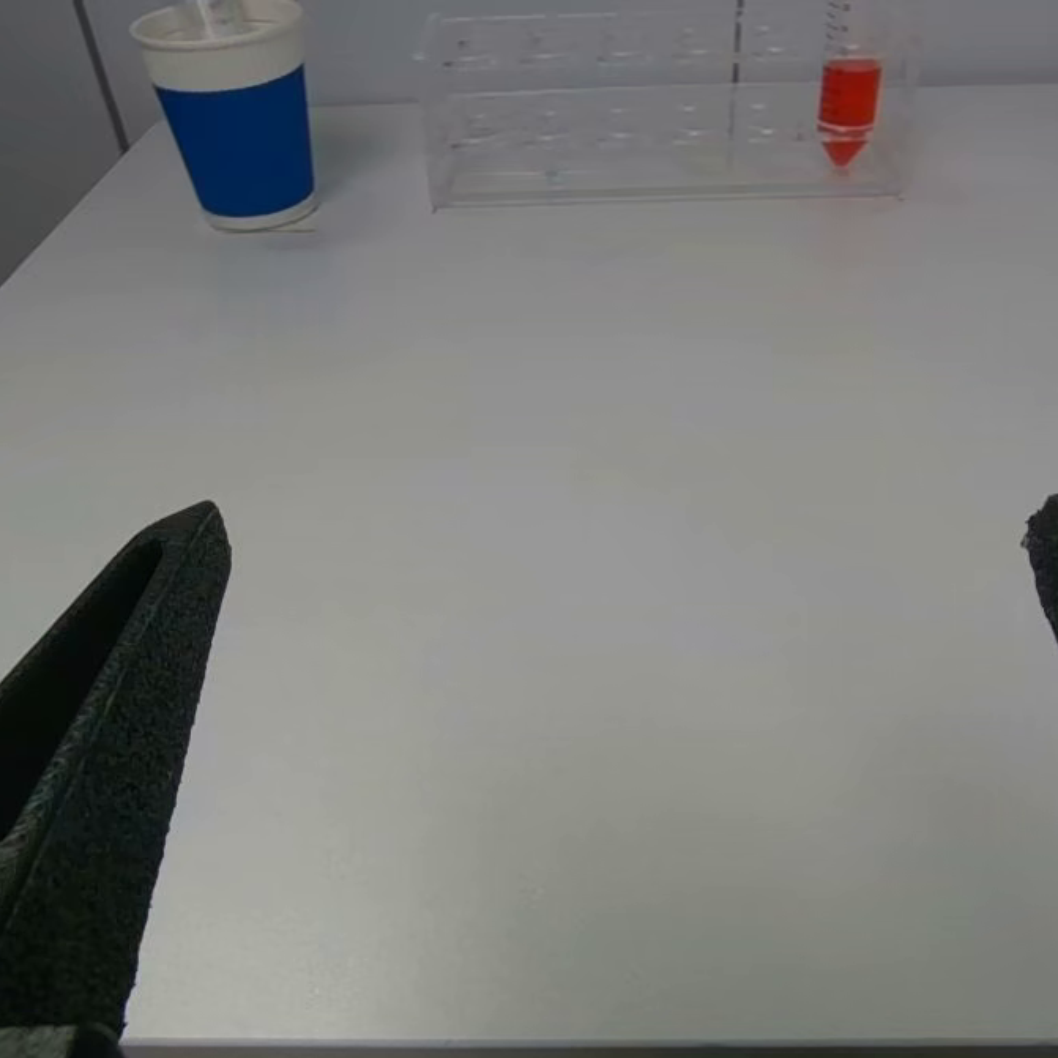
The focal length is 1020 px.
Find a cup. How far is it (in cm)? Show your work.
Position in the image: (224, 76)
Edges: (170, 121), (308, 111)
Size in the image = sqrt((308 - 170)**2 + (121 - 111)**2) = 138 px
Actual size ~ 6.6 cm
Depth = focal length * actual size / size in the image = 1020 * 6.6 / 138 = 48.8 cm
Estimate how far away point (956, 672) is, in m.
0.289
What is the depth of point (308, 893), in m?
0.245
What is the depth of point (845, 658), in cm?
29.5
